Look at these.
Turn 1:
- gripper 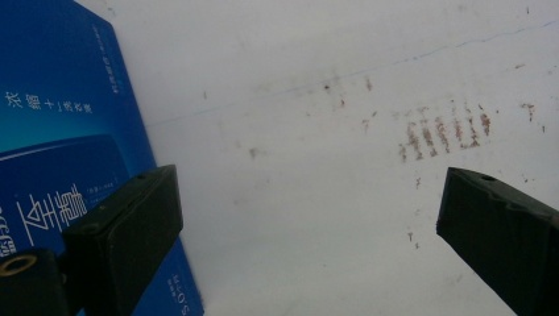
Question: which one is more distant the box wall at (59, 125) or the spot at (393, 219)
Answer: The spot at (393, 219)

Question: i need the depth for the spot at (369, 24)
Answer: 21.3 cm

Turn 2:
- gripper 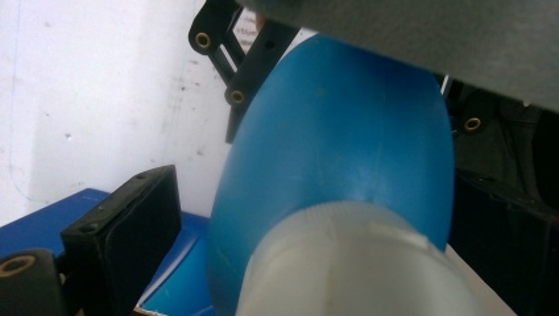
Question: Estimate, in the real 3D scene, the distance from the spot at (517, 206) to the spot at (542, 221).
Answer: 0.6 cm

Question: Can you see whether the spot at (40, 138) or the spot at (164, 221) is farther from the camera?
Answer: The spot at (40, 138)

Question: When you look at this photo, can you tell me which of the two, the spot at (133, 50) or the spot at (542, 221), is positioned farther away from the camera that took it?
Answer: The spot at (133, 50)

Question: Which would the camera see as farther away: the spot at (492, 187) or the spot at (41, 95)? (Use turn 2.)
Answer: The spot at (41, 95)

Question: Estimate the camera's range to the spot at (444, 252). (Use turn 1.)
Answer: 23.2 cm

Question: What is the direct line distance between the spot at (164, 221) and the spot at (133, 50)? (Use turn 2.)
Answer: 29.4 cm

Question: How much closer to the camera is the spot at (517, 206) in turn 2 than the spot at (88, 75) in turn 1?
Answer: 10.6 cm

